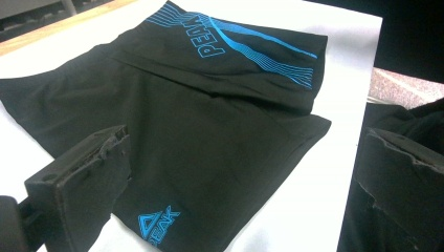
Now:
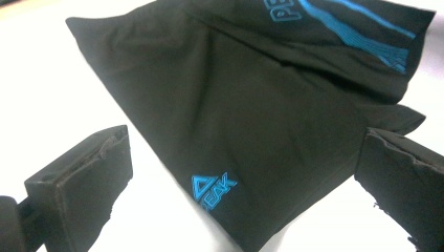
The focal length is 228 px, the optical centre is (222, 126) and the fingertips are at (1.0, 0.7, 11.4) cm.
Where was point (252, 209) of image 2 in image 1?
[196, 234]
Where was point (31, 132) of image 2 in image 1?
out of view
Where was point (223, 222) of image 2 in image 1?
out of view
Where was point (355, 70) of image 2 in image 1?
[273, 92]
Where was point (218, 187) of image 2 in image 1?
[163, 221]
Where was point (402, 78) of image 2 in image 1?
[310, 92]
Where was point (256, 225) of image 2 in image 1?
[200, 248]
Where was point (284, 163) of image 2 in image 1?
[222, 184]
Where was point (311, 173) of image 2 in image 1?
[247, 188]
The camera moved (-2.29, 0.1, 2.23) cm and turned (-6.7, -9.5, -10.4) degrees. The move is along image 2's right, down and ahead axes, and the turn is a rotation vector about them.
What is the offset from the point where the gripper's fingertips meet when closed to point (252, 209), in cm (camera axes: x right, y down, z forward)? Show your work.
Match in image 1: (196, 234)
Lens distortion: small
Without the rotation = (196, 234) rotated by (6.7, 9.5, 10.4) degrees = (218, 199)
Parallax in x = 218 − 252 = -34 px
Pixels from centre = 218 − 222 = -4 px
Depth = (focal length × move right − pixels from centre × move ahead) ÷ parallax = (228 × (-2.29) − (-4) × 2.23) ÷ (-34) = (-522.12 − (-8.92)) ÷ (-34) = -513.2 ÷ (-34) = 15.1 cm
Right of the camera = (x − centre x) × depth ÷ focal length = (252 − 222) × 15.1 ÷ 228 = 2.0 cm
Down from the camera = (y − centre y) × depth ÷ focal length = (209 − 126) × 15.1 ÷ 228 = 5.5 cm
Offset = (right, down, depth) − fingertips = (2.0, 5.5, 15.1) − (1.0, 0.7, 11.4) = (1.0, 4.8, 3.7) cm
Would closing now pinch that exact spot? no
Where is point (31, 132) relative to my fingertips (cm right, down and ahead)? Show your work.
Match in image 1: out of view, so can't triangulate
Depth ≈ 20.0 cm
Right of the camera ≈ -16.9 cm
Down from the camera ≈ 0.6 cm
Offset = (right, down, depth) − fingertips = (-16.9, 0.6, 20.0) − (1.0, 0.7, 11.4) = (-17.9, -0.1, 8.6) cm
Would closing now pinch that exact spot? no
